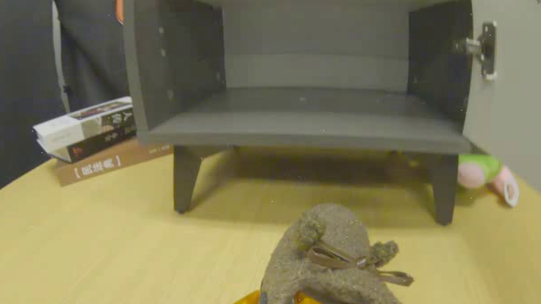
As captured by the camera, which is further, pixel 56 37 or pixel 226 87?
pixel 56 37

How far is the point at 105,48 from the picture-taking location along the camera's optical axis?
772 mm

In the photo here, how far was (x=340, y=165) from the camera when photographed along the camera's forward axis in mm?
491

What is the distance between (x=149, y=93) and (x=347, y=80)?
0.329 m

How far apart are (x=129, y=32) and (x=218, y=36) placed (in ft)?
0.764

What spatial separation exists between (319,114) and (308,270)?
214mm

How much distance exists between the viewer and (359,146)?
0.828 feet

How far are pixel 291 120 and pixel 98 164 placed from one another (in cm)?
40.8

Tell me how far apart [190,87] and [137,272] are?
28.1 centimetres

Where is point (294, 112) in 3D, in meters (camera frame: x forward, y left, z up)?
(0.330, -0.028, 0.053)

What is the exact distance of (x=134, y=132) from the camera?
22.07 inches

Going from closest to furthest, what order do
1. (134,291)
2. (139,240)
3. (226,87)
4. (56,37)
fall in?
(134,291) → (139,240) → (226,87) → (56,37)

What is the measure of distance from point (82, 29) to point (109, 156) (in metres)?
0.650

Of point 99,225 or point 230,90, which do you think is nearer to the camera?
point 99,225

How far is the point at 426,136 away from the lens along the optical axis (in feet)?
0.803

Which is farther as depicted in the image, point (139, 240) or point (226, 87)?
point (226, 87)

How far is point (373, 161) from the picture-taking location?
509 mm

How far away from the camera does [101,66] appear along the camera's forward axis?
2.603ft

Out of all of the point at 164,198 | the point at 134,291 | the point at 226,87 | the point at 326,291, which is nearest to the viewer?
the point at 326,291

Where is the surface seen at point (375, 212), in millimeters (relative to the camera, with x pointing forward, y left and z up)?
(351, -137, -88)

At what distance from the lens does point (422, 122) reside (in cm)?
28.7

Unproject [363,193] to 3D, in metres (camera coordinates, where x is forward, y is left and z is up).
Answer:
(0.398, -0.135, -0.067)

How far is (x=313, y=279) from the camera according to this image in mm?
132
